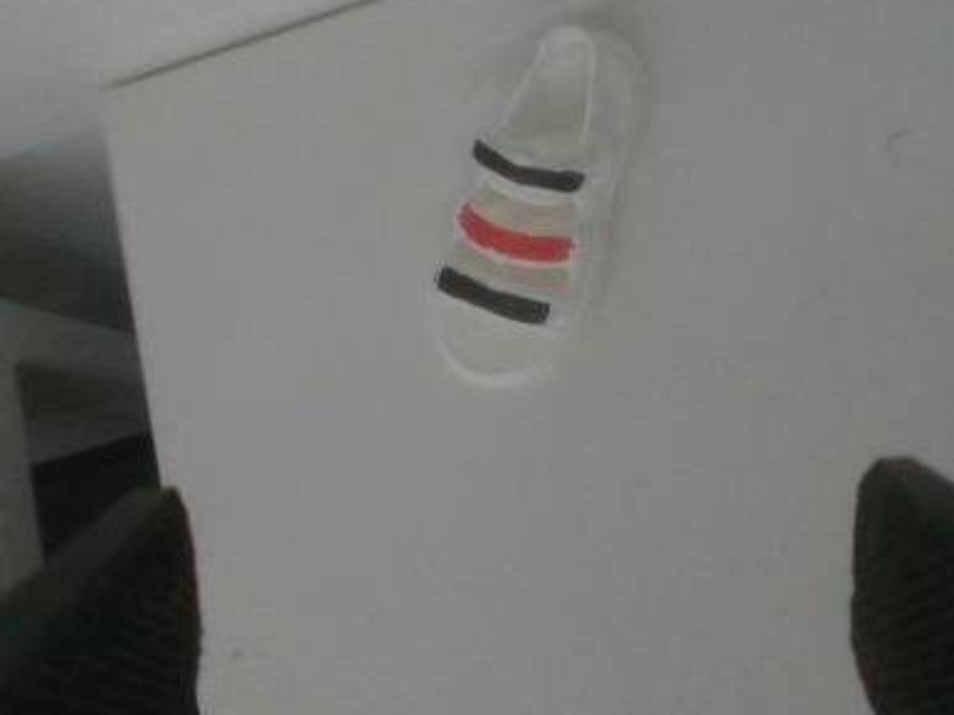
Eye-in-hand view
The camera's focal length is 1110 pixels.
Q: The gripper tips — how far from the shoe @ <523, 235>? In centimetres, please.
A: 24.9
